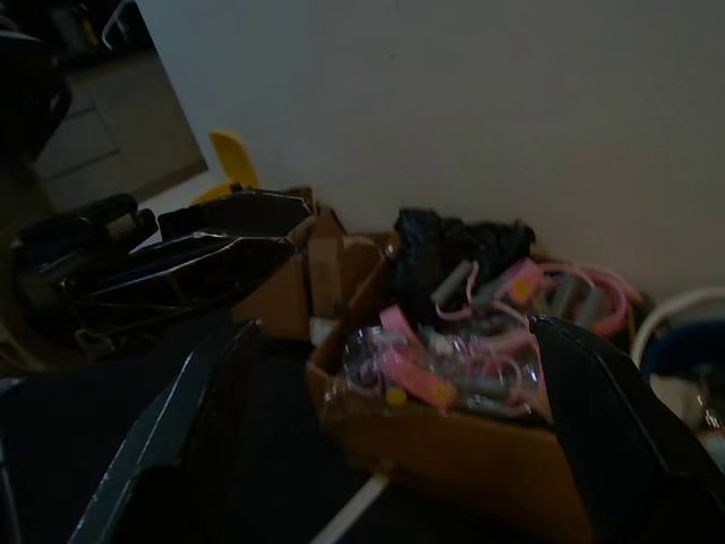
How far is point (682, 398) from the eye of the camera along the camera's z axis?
0.609 m

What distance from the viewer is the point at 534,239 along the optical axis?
30.71 inches

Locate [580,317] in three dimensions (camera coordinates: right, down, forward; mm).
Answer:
(311, 73, 652)

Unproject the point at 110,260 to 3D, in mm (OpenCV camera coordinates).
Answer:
(-80, -2, 145)

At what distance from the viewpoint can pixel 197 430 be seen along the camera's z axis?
0.226 feet

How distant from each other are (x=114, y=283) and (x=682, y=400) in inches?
27.85

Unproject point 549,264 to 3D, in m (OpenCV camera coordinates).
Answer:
(0.326, -0.003, 0.797)

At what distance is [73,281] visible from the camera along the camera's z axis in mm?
145

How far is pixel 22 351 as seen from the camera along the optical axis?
15.7 cm

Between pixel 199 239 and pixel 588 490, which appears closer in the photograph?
pixel 588 490

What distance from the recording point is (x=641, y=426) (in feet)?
0.228

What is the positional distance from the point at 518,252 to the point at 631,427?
73.4cm

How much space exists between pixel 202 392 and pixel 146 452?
0.012 metres

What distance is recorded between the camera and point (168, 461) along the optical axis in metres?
0.064

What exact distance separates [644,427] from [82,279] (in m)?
0.153

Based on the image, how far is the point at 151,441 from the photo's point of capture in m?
0.067

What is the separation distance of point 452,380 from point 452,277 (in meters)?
0.202

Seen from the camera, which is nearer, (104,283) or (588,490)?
(588,490)

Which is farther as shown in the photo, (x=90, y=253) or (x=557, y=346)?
(x=90, y=253)

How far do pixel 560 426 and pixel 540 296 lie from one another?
2.055 ft

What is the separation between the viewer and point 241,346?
3.66 inches
